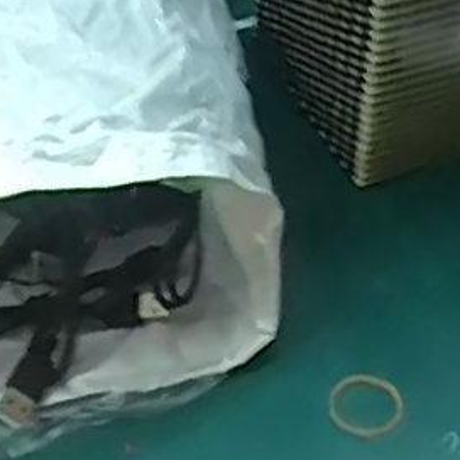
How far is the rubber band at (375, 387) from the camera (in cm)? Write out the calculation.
Edge pixels: (328, 407), (405, 407)
True size ≈ 3.3 cm
Size in pixels = 405 − 328 = 77 px
Focal length ≈ 950 px
Distance = focal length × true size ÷ size in pixels = 950 × 3.3 ÷ 77 = 40.7 cm
